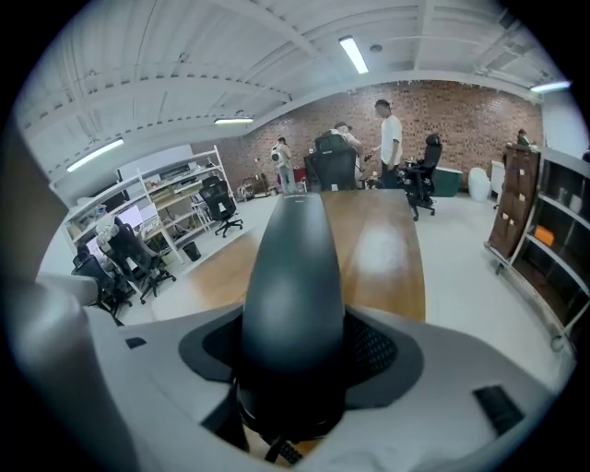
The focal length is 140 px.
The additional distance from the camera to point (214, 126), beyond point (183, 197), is 0.6 m.
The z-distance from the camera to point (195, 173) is 2.7 m.
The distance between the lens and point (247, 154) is 4.6 m.
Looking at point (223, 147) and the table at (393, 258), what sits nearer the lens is the table at (393, 258).
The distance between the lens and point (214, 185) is 2.0 m.
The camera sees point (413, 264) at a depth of 0.2 m.
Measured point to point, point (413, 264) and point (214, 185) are 2.5 m apart.
